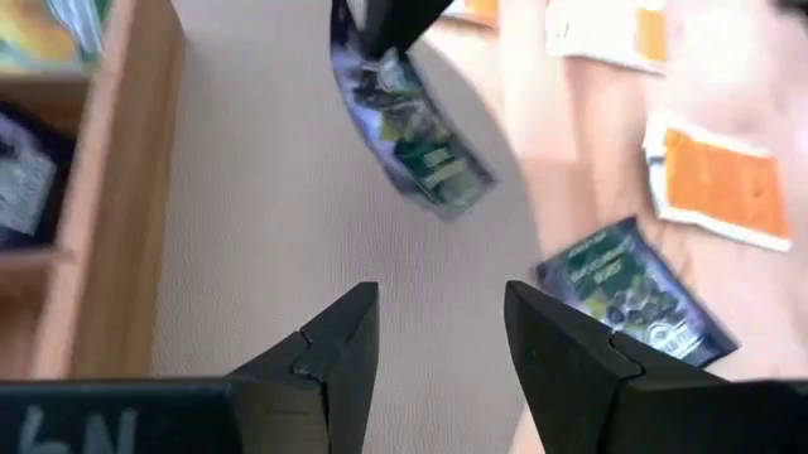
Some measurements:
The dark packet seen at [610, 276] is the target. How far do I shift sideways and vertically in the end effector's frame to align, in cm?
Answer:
In the gripper's own frame, pointing the fingers straight at the dark packet seen at [610, 276] calls for a shift of 8.6 cm to the right and 3.1 cm down.
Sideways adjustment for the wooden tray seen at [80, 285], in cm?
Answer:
For the wooden tray seen at [80, 285]: 10.9 cm to the left.
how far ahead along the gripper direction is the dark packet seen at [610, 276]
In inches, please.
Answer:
3.1 in forward.
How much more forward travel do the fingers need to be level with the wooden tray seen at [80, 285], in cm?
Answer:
Approx. 1.2 cm.
